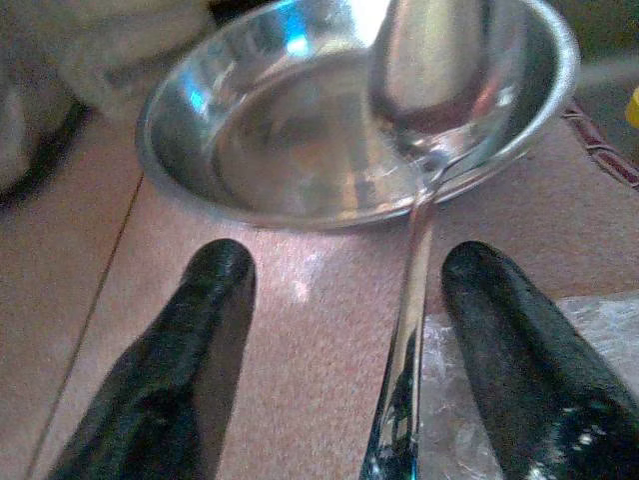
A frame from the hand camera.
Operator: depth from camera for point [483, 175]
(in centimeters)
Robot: ~11.2 cm.
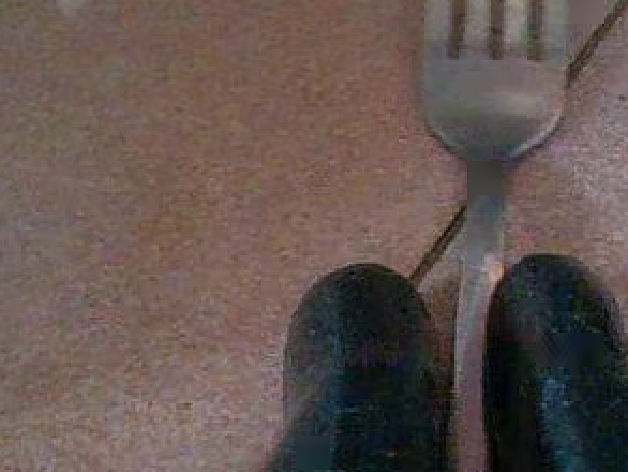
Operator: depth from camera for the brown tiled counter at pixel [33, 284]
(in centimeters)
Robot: ~12.3 cm.
